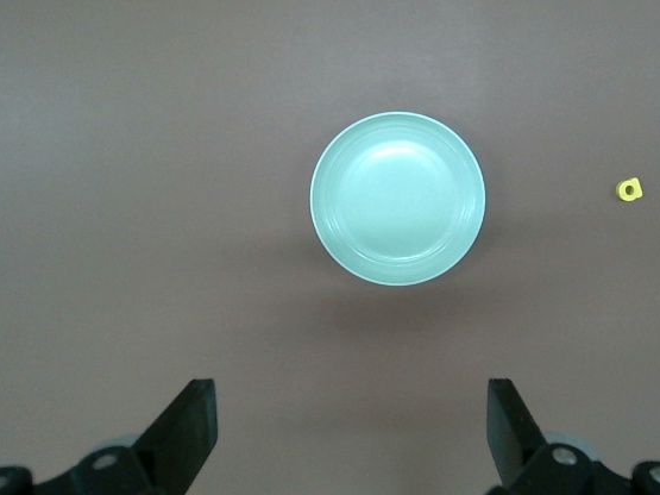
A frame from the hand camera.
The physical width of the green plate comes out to 19.5 cm.
